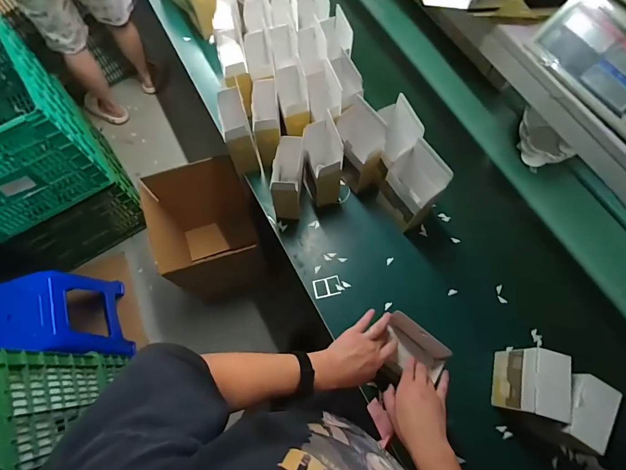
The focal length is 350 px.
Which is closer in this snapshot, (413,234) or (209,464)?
(209,464)

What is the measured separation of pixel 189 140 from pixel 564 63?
6.330ft

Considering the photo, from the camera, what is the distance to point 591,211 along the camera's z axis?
1020 millimetres

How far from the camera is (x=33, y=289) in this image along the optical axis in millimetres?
1160

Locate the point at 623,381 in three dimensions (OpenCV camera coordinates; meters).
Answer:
(0.748, 0.353, 0.838)

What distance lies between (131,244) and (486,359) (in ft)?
4.938

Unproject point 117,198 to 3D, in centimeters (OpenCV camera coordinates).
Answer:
(-81.4, -15.3, 145.0)

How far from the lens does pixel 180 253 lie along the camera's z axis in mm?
1581

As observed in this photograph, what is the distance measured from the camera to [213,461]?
0.864 ft

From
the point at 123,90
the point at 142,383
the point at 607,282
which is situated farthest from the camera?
the point at 123,90

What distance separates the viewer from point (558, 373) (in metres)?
0.653

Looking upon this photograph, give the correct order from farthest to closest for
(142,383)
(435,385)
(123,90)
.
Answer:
(123,90) > (435,385) > (142,383)

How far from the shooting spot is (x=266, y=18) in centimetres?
94.5

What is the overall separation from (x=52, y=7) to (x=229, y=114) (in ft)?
3.459

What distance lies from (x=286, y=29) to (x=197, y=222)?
944 mm

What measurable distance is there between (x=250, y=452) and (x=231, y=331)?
1.269 metres

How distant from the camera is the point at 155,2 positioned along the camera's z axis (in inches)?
49.80

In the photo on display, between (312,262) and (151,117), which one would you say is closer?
(312,262)

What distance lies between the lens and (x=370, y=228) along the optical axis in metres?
0.919

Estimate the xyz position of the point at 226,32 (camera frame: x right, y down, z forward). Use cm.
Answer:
(-22.7, -53.1, 91.2)

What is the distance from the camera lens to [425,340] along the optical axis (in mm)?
626

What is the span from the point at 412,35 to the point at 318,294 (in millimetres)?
1063

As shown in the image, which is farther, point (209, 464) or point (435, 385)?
point (435, 385)
